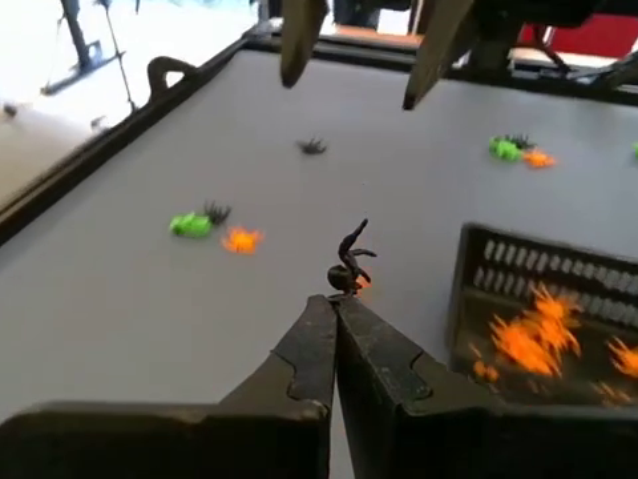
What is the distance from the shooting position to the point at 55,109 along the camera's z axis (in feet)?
7.33

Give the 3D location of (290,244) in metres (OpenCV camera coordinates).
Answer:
(-0.025, 0.004, 0.366)

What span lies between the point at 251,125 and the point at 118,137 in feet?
0.50

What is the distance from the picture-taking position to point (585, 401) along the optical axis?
10.77 inches

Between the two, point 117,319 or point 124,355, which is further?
point 117,319

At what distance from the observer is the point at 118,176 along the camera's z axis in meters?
0.43

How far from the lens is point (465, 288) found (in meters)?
0.33

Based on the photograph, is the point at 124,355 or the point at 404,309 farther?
the point at 404,309

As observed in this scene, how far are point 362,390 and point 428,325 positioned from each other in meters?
0.25

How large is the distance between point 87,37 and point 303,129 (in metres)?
2.88

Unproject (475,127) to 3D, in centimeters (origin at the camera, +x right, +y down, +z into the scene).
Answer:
(18.2, -13.2, 52.4)

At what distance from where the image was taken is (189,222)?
363 millimetres

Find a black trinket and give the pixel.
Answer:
(352,260)

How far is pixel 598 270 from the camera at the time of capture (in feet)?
0.97

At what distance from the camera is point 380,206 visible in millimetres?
408

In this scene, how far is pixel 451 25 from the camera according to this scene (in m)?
0.16

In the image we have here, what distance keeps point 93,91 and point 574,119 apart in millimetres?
2572

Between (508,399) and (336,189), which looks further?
(336,189)
